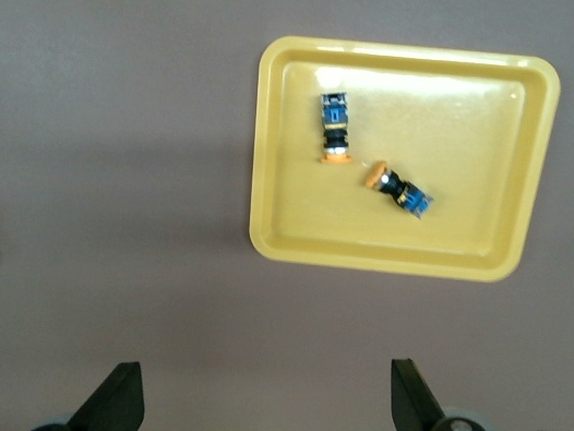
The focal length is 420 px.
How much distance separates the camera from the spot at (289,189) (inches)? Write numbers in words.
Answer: Twenty-one inches.
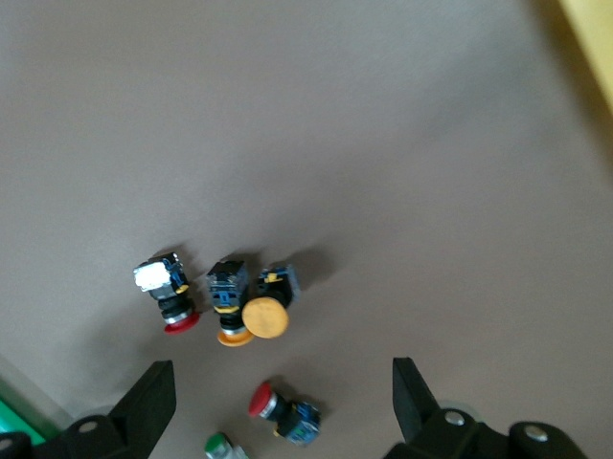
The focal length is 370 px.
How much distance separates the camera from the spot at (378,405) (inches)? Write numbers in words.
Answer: Sixteen inches.
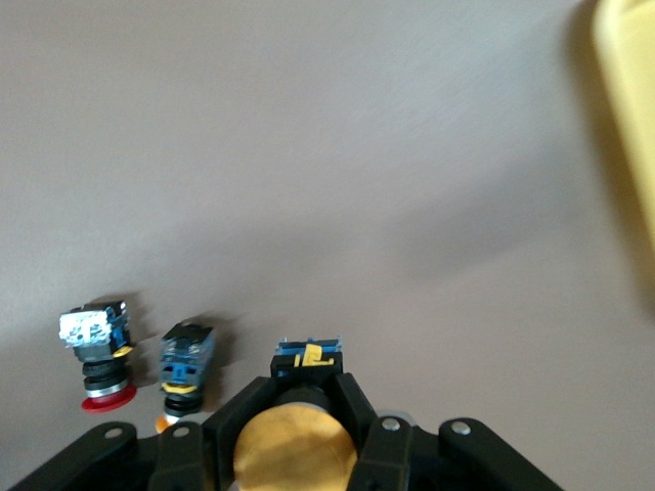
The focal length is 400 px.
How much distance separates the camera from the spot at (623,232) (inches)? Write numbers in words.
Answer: Twelve inches.
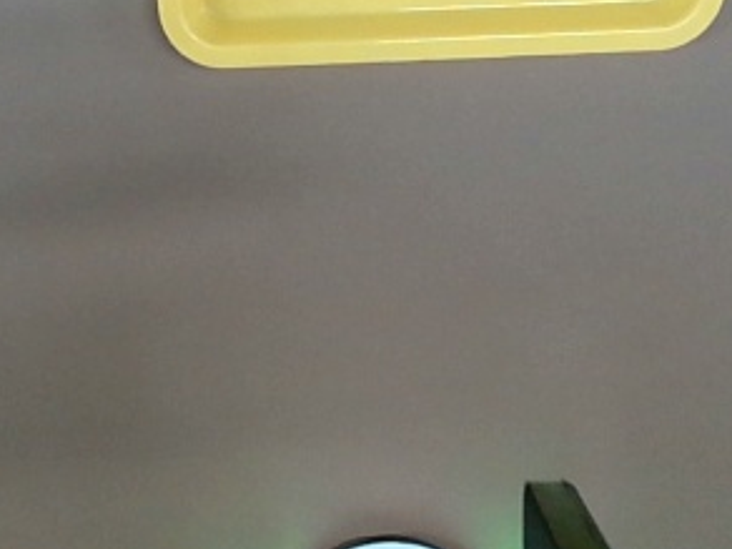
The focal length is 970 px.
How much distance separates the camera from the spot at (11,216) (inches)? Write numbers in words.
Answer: Twenty-five inches.
